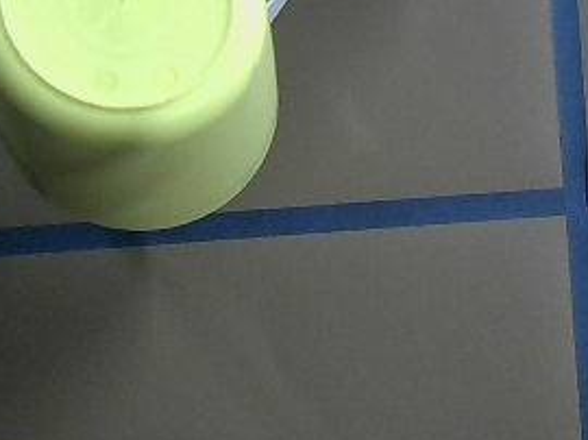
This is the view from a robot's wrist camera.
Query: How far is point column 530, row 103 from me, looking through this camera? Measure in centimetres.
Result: About 35.4 centimetres from the camera.
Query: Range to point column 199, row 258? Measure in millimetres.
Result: Its depth is about 365 millimetres.
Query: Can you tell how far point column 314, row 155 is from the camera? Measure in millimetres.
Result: Approximately 362 millimetres.
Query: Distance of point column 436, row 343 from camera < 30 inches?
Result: Yes
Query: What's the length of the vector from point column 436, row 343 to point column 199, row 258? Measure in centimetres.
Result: I'd say 8.9 centimetres.
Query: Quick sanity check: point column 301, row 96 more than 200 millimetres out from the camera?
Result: Yes
